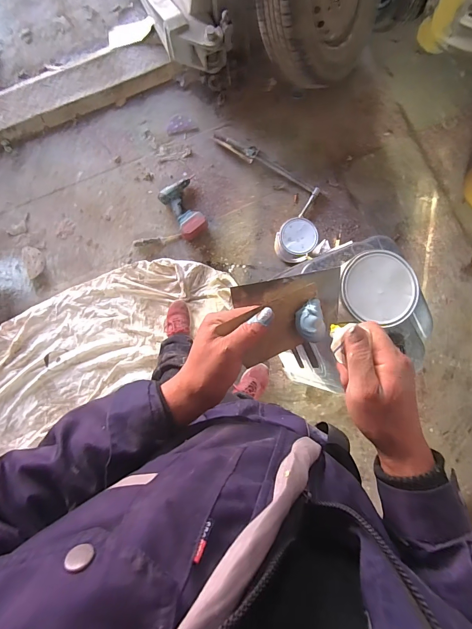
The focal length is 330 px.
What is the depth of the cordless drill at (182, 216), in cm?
145.1
